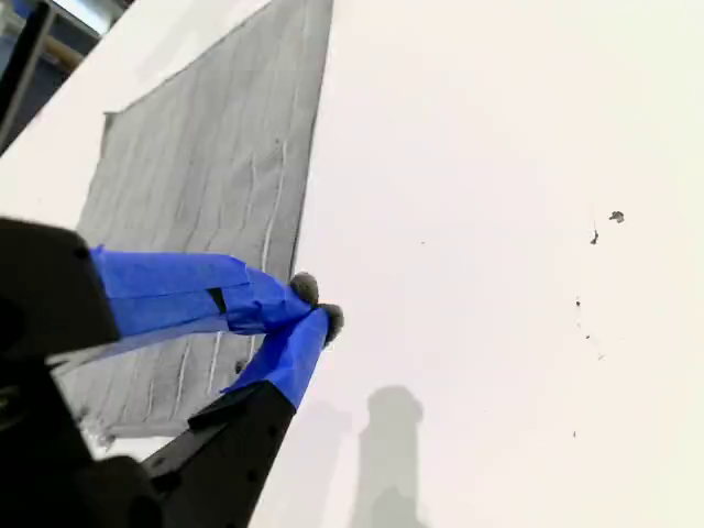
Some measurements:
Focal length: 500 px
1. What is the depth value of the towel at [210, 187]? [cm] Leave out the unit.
32.9
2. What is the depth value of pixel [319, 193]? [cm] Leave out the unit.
25.3
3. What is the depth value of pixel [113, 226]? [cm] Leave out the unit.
41.9
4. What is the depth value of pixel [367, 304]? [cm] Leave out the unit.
20.7
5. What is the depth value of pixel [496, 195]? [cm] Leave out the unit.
18.8
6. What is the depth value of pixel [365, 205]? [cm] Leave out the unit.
22.9
